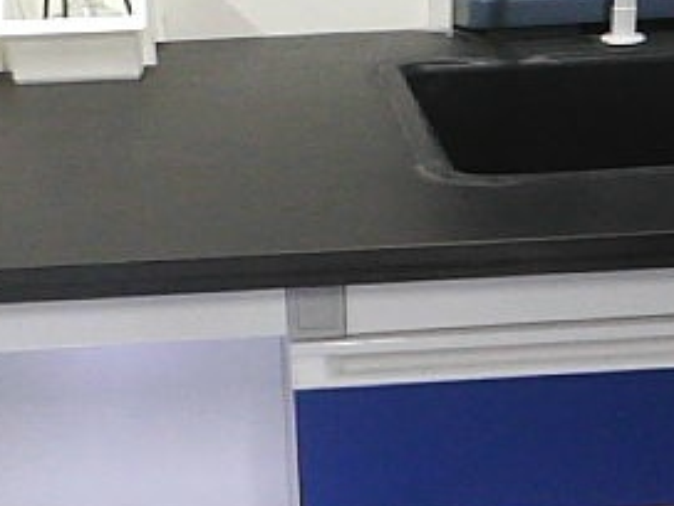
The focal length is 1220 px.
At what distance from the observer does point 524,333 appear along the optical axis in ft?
2.627

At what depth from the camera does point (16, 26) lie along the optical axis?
48.19 inches

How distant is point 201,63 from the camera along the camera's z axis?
133.0 centimetres

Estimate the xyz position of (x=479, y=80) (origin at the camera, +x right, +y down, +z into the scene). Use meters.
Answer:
(0.147, -0.177, 1.275)

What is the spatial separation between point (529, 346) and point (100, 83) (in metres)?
0.623

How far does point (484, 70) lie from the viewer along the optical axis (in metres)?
1.272

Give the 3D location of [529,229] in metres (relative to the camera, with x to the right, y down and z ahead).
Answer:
(0.122, -0.015, 0.784)

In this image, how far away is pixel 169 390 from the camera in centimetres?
121.0

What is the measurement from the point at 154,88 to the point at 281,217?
0.443 metres

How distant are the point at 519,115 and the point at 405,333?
0.548m

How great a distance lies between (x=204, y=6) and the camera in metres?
1.458

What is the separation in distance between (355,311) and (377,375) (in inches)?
1.93

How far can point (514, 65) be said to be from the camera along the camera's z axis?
1273 millimetres

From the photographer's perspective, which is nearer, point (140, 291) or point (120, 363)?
point (140, 291)

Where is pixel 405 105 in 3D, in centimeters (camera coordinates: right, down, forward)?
(6.1, -13.2, 110.7)

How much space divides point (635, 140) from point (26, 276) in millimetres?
762

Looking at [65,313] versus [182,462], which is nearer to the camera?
[65,313]

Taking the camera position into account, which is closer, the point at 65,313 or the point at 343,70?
the point at 65,313

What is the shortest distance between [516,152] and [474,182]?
1.432ft

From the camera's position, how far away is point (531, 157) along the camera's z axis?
51.27 inches

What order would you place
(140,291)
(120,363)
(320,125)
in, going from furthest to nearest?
(120,363) > (320,125) > (140,291)

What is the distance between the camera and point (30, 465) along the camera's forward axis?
1225mm

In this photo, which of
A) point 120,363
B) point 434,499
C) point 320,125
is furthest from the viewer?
point 120,363
